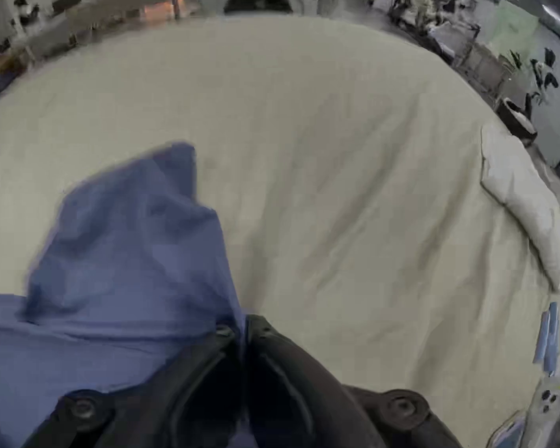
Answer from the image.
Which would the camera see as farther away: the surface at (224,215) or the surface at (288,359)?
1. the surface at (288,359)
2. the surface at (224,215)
2

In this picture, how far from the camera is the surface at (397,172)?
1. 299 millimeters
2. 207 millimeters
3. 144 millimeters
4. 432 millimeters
2

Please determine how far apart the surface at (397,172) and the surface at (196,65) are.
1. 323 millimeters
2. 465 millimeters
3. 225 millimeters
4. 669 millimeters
1

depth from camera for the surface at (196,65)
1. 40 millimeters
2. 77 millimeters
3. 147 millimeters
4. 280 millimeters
4

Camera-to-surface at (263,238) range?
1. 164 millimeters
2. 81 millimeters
1

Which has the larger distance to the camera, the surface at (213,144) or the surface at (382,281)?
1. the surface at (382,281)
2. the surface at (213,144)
2

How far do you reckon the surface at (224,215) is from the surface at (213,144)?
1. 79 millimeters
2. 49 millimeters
1

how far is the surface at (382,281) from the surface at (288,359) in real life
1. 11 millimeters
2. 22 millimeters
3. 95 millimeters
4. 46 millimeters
3

